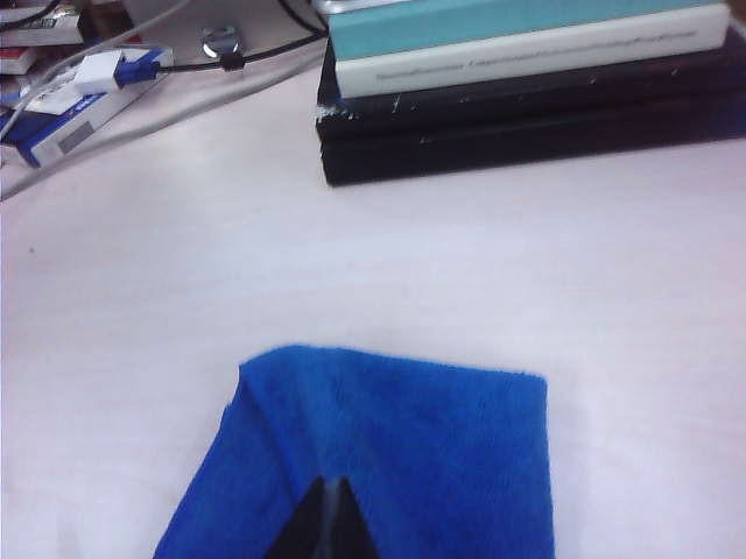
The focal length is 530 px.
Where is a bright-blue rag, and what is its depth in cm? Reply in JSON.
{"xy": [438, 445], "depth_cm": 21.1}
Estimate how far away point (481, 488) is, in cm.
19.9
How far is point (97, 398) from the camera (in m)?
0.290
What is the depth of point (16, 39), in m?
0.616
